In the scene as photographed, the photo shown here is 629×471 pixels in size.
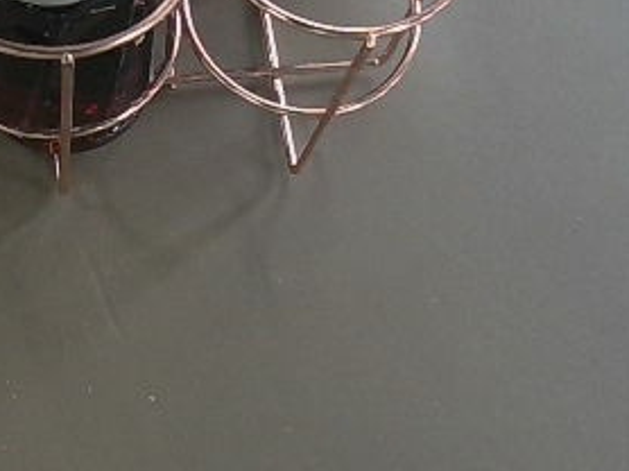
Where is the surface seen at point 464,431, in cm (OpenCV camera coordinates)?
(5.6, 7.3, 40.0)

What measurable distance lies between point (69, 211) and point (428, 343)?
0.145 m

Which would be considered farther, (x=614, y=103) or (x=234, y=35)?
(x=614, y=103)

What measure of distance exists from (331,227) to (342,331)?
0.135 feet

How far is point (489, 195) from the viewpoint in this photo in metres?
0.431

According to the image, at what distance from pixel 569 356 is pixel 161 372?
0.159 m

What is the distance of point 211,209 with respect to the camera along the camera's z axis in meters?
0.402

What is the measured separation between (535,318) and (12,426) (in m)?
0.201

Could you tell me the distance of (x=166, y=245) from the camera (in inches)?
15.52

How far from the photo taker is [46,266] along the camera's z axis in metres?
0.382

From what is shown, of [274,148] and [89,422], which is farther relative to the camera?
[274,148]

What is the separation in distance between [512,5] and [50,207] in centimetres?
21.9

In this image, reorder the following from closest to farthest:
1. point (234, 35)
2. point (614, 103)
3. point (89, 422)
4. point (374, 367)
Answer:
point (89, 422) < point (374, 367) < point (234, 35) < point (614, 103)

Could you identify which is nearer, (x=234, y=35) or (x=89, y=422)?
(x=89, y=422)

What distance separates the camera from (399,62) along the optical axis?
0.440 meters

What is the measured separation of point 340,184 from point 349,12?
78 millimetres

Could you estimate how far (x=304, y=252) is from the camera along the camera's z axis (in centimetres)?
40.6

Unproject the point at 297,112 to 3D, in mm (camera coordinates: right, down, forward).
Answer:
(-6, -44, 375)

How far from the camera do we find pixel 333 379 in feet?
1.294

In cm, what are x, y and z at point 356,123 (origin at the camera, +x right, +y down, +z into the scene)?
(1.7, -4.6, 42.7)

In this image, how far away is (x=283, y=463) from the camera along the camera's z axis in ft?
1.250

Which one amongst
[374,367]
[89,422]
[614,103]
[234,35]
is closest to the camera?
[89,422]

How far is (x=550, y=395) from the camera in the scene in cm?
41.2
